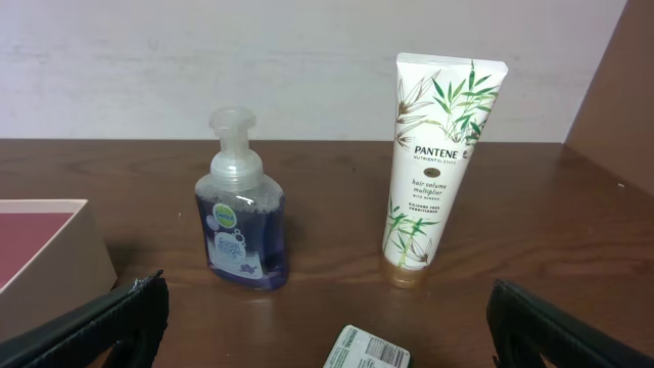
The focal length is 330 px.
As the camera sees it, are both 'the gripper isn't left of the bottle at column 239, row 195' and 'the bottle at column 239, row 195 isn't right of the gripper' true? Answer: yes
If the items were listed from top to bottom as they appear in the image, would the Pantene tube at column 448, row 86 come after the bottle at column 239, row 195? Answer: no
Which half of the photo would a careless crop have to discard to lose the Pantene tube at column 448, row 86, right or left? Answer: right
